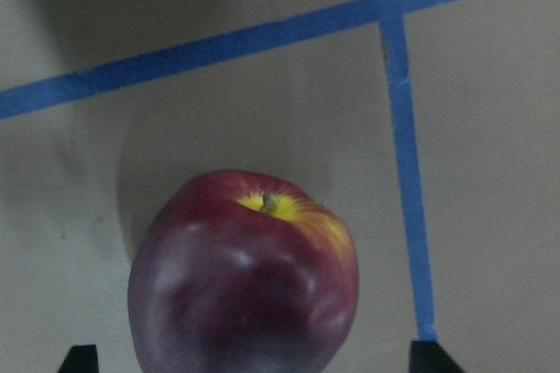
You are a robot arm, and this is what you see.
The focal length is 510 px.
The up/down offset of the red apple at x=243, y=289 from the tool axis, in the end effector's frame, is 25 mm up.
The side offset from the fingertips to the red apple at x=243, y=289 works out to 3 mm to the left.
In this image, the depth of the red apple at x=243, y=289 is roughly 147 mm.
